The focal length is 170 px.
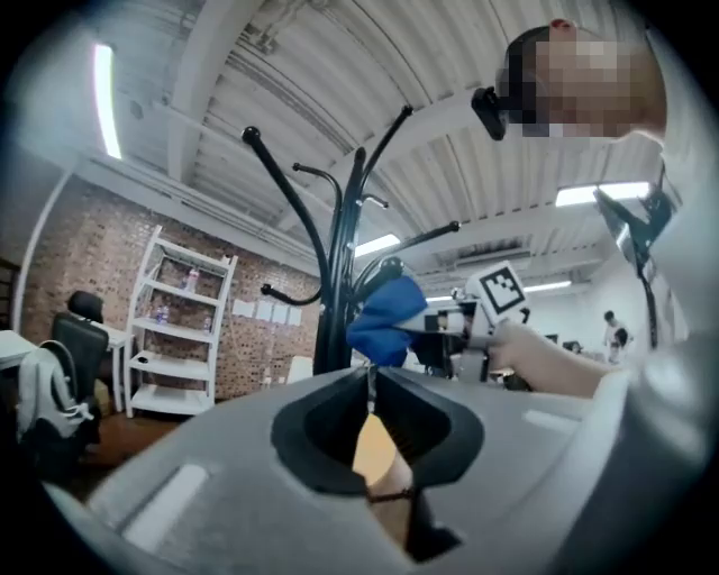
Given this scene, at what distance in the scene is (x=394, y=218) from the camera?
224.9 cm

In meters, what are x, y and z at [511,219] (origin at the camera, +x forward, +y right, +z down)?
(1.694, 1.879, -0.855)

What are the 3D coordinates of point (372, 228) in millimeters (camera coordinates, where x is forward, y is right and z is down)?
(2524, 107, -884)

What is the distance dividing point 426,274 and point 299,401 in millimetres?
3916

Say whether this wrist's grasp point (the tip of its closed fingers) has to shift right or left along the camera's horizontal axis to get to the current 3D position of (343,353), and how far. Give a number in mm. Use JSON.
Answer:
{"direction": "left", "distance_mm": 37}

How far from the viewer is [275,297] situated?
0.252 meters

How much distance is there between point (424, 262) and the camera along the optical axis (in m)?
3.371

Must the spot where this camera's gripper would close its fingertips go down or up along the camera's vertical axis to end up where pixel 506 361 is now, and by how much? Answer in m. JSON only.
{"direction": "down", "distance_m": 0.039}

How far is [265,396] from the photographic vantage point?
0.072 m

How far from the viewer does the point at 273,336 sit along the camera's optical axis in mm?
2359

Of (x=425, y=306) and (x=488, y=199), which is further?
(x=488, y=199)

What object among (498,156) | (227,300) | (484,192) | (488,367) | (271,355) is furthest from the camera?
(271,355)

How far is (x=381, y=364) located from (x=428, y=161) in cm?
183.6

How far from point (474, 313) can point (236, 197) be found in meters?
2.913

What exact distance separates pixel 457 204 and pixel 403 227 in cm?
83.2

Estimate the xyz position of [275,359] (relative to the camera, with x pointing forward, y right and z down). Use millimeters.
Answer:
(2313, -1384, 1147)

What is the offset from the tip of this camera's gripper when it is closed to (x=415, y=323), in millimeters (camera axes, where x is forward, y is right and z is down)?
(77, 49, -10)

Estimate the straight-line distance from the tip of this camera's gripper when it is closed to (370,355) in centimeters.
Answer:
8.5

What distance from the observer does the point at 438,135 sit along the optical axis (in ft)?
2.914

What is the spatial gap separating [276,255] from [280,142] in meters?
1.707

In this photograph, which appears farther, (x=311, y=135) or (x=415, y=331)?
(x=311, y=135)

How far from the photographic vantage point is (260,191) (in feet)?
6.036

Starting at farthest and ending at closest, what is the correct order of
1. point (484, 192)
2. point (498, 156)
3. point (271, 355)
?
point (271, 355)
point (484, 192)
point (498, 156)

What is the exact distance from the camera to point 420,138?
94.7cm

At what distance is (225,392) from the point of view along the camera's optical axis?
1.654 metres

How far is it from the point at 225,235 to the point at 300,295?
1.523 meters
